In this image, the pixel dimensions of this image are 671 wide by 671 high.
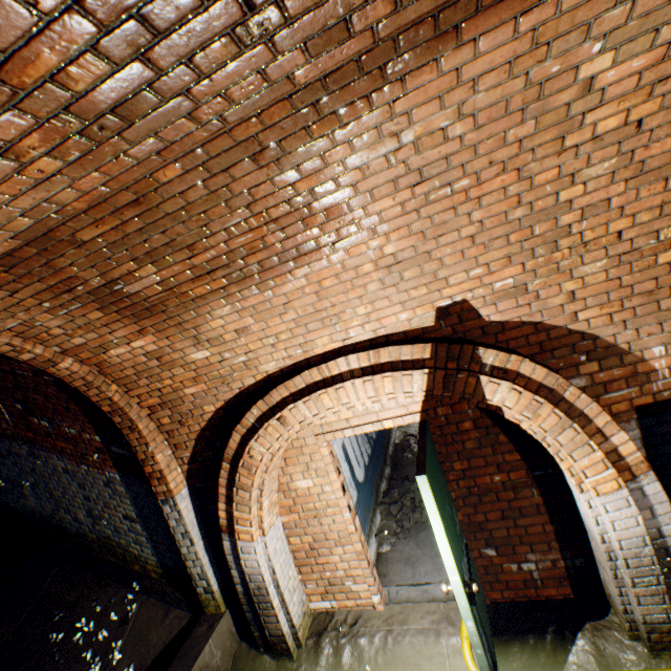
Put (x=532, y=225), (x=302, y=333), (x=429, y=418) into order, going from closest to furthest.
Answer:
(x=532, y=225), (x=302, y=333), (x=429, y=418)

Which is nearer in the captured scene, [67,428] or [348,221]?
[348,221]

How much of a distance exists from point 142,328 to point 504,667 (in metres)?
4.46

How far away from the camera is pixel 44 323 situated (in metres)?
2.78

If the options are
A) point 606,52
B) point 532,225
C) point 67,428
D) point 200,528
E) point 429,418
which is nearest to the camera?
point 606,52

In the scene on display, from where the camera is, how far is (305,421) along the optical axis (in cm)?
319

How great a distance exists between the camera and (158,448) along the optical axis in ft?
12.7

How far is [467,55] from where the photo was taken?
1426 millimetres

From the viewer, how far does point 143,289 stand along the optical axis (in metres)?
2.57

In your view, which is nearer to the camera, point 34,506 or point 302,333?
point 302,333

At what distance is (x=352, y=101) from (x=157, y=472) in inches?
163

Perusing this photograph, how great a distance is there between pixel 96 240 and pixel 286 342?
1.60 m

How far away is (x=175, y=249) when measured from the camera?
7.34 ft

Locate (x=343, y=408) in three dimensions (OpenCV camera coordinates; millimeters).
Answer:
(74, 688, 3168)

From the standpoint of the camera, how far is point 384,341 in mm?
3016

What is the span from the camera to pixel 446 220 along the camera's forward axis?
228 centimetres

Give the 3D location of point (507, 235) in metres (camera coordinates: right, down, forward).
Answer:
(1.22, -0.71, 2.37)

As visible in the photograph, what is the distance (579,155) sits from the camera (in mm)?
1978

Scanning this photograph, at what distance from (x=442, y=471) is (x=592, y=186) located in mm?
2709

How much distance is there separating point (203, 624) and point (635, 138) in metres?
5.95

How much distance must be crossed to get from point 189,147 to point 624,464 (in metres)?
3.58

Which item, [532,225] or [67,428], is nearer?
[532,225]

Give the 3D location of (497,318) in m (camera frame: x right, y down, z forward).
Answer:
(1.34, -0.14, 2.78)
